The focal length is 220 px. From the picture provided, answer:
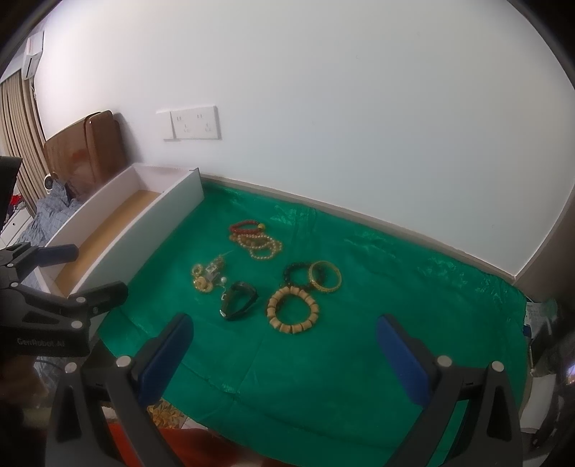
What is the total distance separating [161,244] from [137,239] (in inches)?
3.16

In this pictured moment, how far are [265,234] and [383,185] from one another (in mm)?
281

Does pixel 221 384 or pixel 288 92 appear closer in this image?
pixel 221 384

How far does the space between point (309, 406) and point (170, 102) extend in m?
0.759

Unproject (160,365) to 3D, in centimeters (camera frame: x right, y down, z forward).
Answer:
(-5.1, 4.8, 7.2)

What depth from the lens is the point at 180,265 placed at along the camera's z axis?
0.432 meters

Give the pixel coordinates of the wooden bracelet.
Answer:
[293,311]

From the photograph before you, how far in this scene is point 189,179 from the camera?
50.6cm

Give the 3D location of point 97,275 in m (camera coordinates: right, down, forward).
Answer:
(-0.353, 0.052, 0.306)

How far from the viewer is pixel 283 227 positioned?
1.665 ft

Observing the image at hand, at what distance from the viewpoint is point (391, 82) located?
272 millimetres

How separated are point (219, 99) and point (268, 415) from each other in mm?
626

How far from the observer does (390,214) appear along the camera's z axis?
449mm

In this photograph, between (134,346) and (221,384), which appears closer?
(221,384)

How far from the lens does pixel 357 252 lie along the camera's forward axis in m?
0.459

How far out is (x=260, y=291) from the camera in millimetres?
397

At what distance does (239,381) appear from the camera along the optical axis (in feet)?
0.933

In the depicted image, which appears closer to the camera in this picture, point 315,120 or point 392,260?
point 315,120
